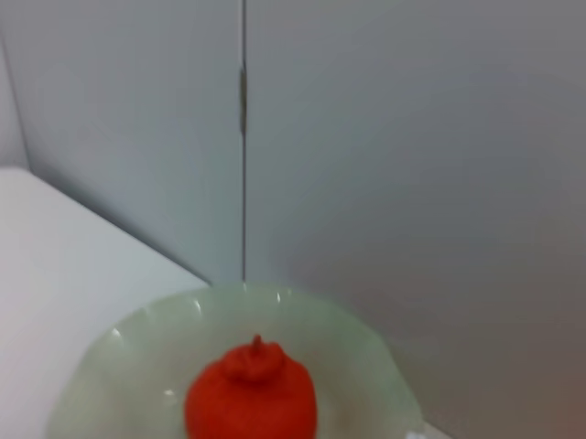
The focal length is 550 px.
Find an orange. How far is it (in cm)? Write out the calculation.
Position in the image: (253, 399)
Opposite edges: (190, 386), (313, 386)
Apparent span = 313 - 190 = 123 px
Actual span ≈ 7.9 cm
Distance from the camera = focal length · actual span / apparent span = 550 · 7.9 / 123 = 35.3 cm
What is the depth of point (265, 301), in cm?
42.6
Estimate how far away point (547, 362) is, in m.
0.316
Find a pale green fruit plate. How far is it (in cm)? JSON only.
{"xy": [366, 365], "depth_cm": 38.3}
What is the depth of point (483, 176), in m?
0.295
